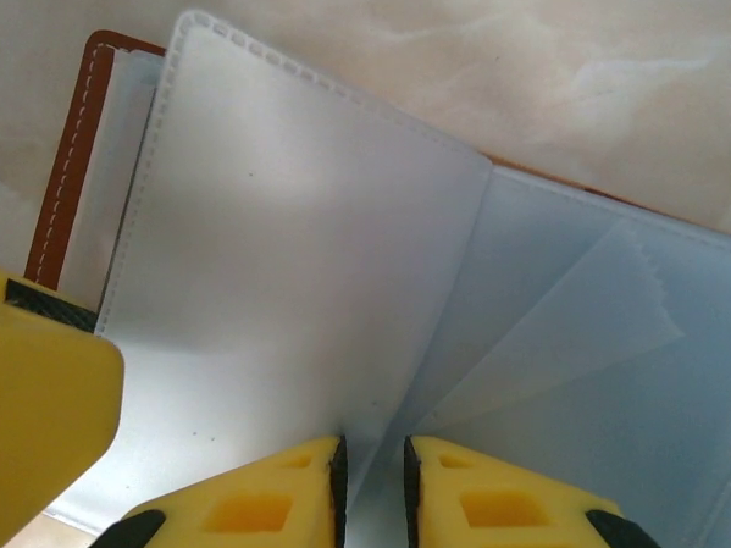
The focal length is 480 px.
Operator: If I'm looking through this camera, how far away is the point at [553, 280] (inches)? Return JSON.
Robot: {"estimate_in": 3.3}
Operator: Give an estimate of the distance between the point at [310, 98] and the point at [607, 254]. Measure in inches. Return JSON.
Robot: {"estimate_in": 2.4}
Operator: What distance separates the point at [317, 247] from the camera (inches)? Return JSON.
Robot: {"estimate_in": 3.5}
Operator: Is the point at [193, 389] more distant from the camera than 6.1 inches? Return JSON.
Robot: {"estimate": false}
